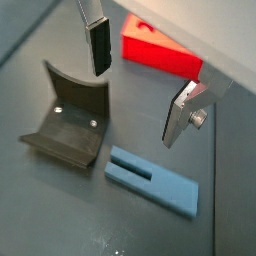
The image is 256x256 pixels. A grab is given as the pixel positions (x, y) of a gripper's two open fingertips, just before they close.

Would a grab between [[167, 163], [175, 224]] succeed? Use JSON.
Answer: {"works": true}

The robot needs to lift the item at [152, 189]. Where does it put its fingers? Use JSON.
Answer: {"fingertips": [[145, 206], [154, 160]]}

